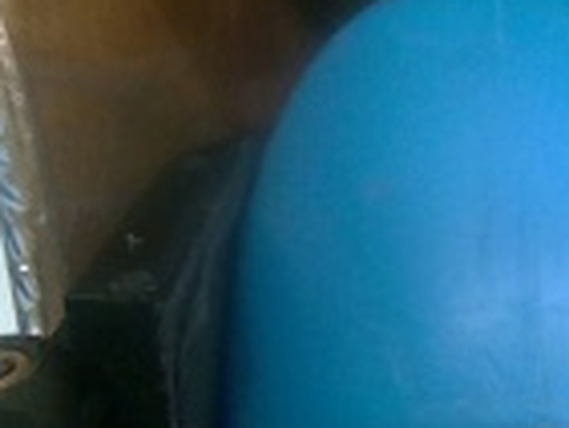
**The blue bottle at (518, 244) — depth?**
72mm.

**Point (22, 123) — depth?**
91mm.

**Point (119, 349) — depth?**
73mm.

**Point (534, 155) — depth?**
75mm.

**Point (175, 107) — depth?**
104mm.

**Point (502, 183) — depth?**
74mm.

